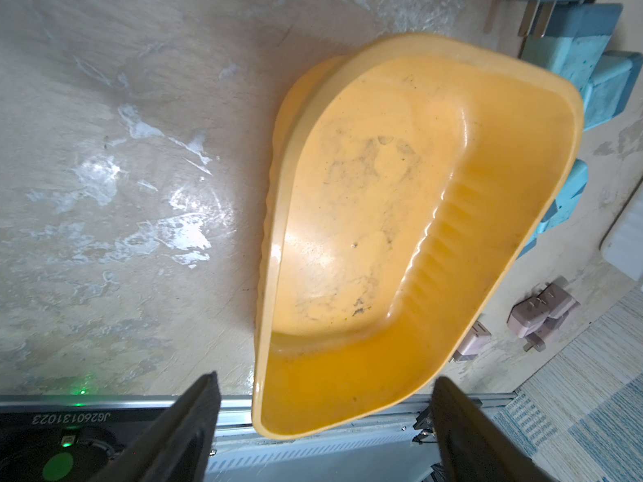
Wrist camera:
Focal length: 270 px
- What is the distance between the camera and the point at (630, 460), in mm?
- 531 millimeters
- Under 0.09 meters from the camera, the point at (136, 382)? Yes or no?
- No
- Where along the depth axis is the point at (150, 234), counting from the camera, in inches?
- 6.2 inches
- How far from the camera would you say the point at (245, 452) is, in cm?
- 32.7 centimeters
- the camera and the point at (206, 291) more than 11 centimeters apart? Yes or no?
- Yes
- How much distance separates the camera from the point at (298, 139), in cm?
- 8.7 centimeters
